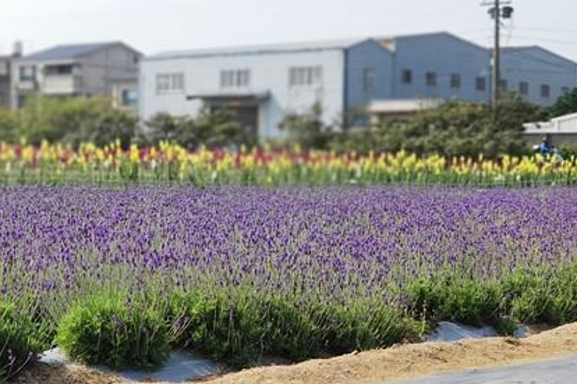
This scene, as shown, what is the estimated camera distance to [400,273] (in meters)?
9.82

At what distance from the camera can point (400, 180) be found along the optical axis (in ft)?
83.8

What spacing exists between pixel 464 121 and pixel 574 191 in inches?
439

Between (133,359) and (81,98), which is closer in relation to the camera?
(133,359)

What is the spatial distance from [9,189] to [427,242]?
20.3 ft

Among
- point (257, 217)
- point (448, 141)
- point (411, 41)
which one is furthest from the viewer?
point (411, 41)

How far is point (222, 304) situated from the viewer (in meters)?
7.99

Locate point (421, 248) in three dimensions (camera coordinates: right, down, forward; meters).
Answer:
(1.08, 0.46, 11.02)

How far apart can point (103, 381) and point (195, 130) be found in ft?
140

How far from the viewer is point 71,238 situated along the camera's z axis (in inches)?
369

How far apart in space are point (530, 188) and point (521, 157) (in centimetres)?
509

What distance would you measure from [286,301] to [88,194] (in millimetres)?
6786

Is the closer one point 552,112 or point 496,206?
point 496,206

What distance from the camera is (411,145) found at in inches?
1346

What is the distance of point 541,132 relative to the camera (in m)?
25.3

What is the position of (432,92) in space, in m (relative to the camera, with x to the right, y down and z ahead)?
(5.72, -3.95, 53.99)

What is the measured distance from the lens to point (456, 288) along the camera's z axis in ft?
32.5

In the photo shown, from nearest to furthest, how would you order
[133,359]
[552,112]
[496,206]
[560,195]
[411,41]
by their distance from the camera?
[133,359], [496,206], [560,195], [552,112], [411,41]

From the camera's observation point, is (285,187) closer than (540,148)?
Yes

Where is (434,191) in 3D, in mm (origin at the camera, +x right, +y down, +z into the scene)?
(2126, -8, 19824)

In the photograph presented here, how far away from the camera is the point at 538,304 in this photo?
10.6m

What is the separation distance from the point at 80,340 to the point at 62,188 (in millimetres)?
9140

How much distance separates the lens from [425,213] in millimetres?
13889
